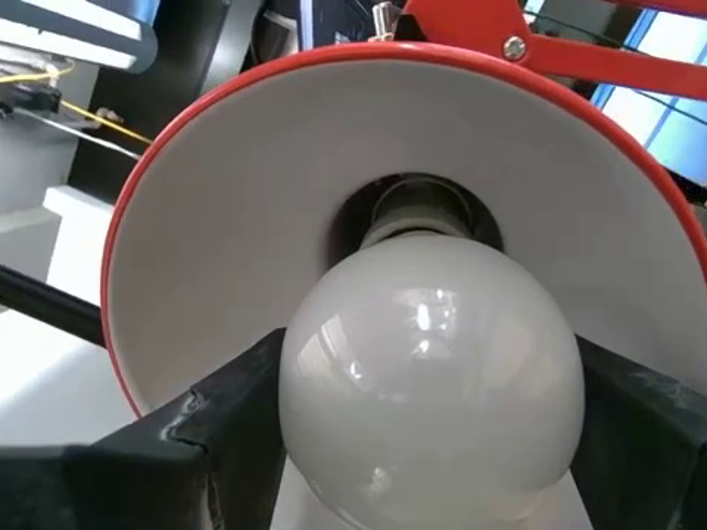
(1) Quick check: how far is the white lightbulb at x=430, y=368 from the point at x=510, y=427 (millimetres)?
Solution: Close to 15 millimetres.
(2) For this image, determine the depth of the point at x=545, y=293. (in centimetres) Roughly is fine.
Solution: About 9 centimetres from the camera.
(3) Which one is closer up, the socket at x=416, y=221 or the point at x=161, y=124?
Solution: The socket at x=416, y=221 is closer.
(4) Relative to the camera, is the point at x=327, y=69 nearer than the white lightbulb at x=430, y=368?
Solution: No.
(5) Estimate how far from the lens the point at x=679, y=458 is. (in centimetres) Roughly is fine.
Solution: 6 centimetres, roughly.
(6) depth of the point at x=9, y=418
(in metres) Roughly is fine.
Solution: Roughly 2.60 metres from the viewpoint.
